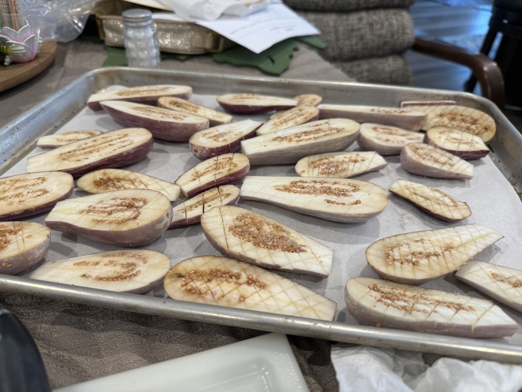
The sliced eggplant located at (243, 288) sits 0.472 m from the camera.
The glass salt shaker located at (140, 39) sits 0.763 m from the camera.
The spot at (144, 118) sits 0.635 m from the camera.
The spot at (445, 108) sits 0.695 m from the camera.
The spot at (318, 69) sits 0.851 m from the camera.
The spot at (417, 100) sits 0.730 m from the camera.
